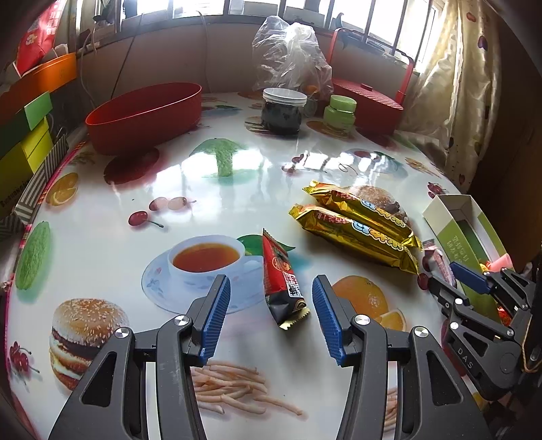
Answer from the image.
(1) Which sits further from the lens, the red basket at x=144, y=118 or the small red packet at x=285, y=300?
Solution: The red basket.
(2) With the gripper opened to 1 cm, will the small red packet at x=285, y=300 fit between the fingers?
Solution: Nope.
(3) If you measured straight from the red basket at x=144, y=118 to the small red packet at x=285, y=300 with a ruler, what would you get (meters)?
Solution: About 0.269 m.
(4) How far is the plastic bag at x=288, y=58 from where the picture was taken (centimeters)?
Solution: About 29.1 cm.
